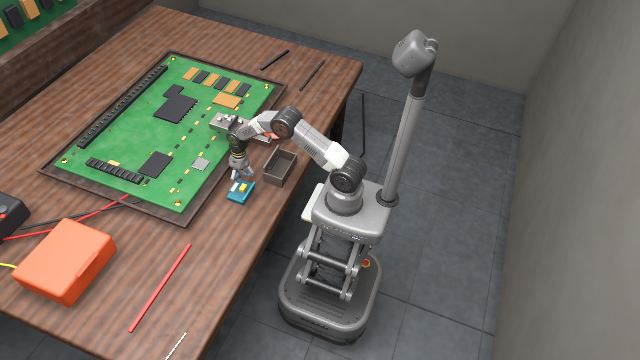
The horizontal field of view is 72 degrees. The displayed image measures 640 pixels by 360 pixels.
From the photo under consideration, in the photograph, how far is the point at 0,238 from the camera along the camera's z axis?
5.373ft

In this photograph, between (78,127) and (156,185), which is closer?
(156,185)

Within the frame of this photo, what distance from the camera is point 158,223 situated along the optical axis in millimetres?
1761

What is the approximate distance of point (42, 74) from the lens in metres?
2.187

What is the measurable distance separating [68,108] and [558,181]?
7.777ft

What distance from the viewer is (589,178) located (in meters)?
1.748

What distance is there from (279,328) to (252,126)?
1160mm

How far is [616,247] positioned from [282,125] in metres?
1.108

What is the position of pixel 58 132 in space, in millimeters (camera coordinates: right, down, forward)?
(-1202, -218, 2043)

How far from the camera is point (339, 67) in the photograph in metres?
2.490

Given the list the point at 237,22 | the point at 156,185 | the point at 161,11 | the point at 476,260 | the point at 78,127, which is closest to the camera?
the point at 156,185

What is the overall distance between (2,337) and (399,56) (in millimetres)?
2265

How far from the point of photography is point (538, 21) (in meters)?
3.159

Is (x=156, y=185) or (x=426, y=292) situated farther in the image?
(x=426, y=292)

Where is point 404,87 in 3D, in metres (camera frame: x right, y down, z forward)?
(0.678, -0.743, 3.569)

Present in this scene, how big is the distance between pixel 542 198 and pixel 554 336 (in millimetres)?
870

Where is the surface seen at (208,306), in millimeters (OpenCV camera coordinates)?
(-390, 442, 1554)

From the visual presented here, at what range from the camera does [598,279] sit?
1407mm

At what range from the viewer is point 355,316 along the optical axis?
2061 mm

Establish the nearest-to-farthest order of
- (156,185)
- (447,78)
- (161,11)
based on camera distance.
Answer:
(156,185), (161,11), (447,78)

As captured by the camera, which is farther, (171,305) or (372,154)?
(372,154)

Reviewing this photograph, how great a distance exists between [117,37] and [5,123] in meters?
0.796

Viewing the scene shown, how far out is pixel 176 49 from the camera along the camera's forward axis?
2.507 metres
